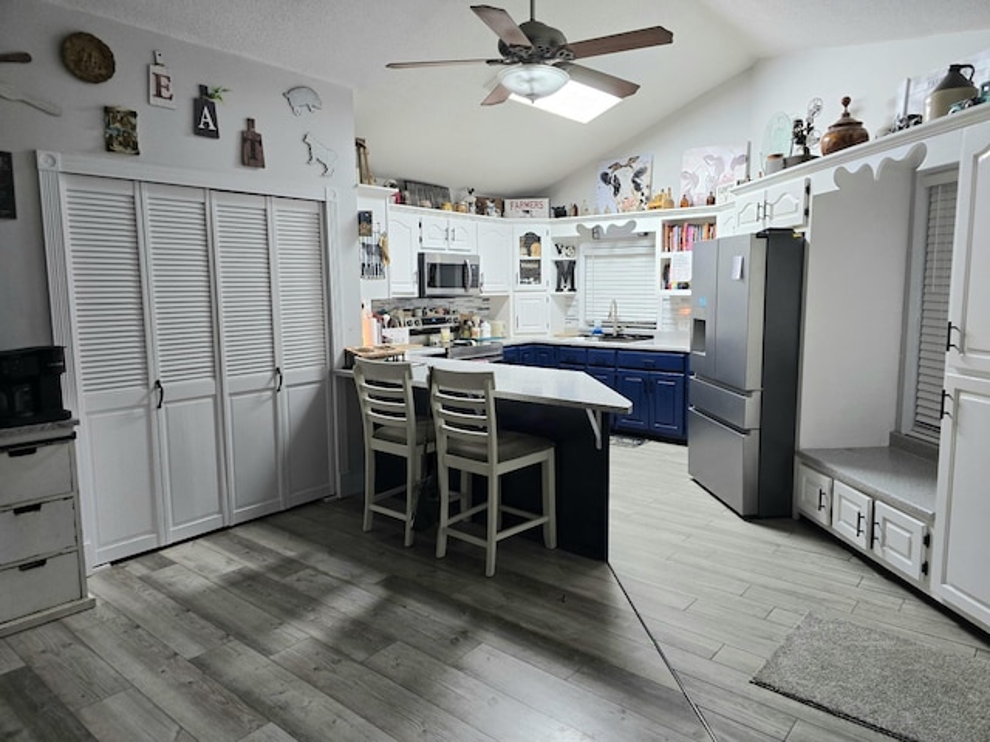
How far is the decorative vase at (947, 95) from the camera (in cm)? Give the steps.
Opposite edges: (924, 117), (977, 88)
Actual size ≈ 26.6 cm
Size in pixels = √((977 − 924)² + (117 − 88)²) = 60 px
Focal length ≈ 630 px
Depth = focal length × actual size ÷ size in pixels = 630 × 26.6 ÷ 60 = 279.3 cm
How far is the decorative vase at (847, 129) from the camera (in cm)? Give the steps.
Opposite edges: (820, 147), (868, 131)
Actual size ≈ 27.7 cm
Size in pixels = √((868 − 820)² + (147 − 131)²) = 51 px
Depth = focal length × actual size ÷ size in pixels = 630 × 27.7 ÷ 51 = 342.2 cm
